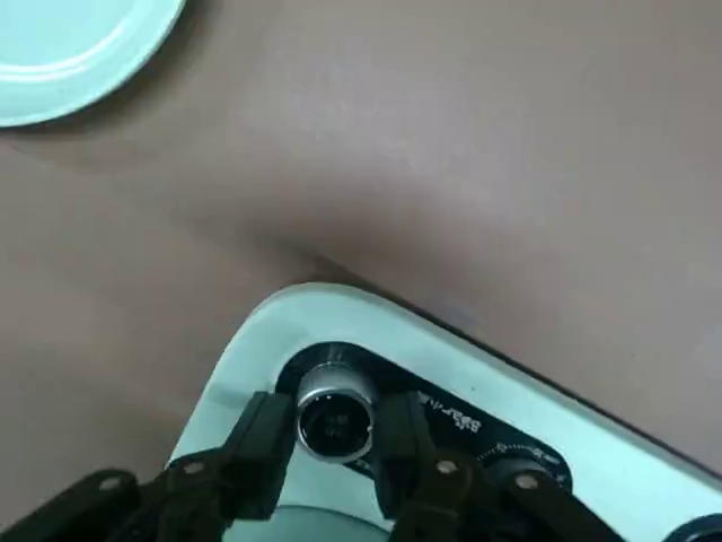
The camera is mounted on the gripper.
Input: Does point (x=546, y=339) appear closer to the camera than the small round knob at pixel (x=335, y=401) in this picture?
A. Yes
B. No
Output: B
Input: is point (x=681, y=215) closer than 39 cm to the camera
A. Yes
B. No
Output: A
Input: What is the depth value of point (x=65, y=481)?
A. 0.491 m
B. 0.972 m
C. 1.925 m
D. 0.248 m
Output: D
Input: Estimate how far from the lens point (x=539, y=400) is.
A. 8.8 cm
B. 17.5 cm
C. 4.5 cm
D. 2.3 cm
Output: B
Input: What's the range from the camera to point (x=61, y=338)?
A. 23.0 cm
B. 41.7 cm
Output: A
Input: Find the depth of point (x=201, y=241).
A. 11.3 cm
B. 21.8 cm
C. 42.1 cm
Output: B
